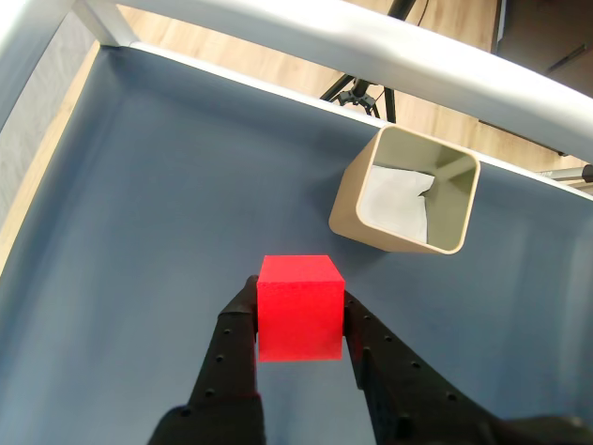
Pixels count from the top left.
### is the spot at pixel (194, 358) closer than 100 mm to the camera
No.

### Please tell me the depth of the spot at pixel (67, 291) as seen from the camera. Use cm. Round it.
Maybe 25 cm.

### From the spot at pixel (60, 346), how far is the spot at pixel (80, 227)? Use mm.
Roughly 134 mm in a straight line.

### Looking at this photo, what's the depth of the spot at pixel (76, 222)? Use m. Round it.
Roughly 0.25 m from the viewpoint.

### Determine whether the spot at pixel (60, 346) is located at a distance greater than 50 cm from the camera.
No.

